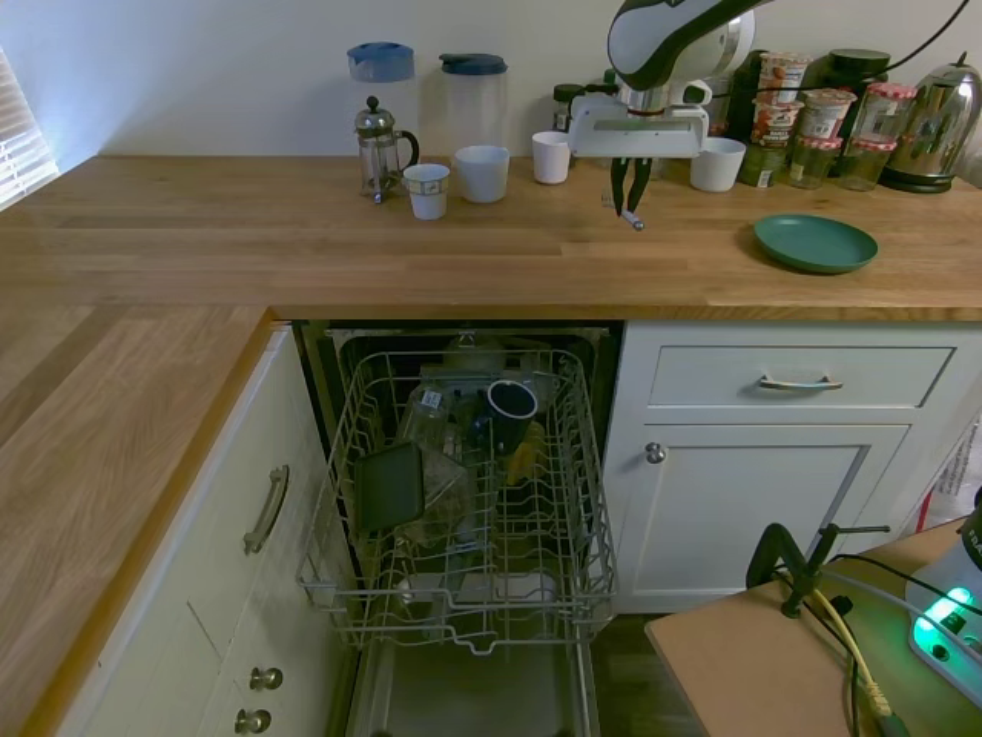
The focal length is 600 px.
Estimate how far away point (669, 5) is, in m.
0.631
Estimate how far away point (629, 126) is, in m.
0.866
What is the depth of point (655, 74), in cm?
68.2
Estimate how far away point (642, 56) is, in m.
0.673
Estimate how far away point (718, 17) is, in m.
0.598
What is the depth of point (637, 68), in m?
0.685
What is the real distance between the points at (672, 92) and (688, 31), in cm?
19.6
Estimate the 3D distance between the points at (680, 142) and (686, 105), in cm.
5.9
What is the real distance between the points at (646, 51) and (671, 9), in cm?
4.7
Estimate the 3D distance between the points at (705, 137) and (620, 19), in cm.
26.2
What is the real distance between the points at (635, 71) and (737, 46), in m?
0.131
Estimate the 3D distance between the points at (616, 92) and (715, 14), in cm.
25.0
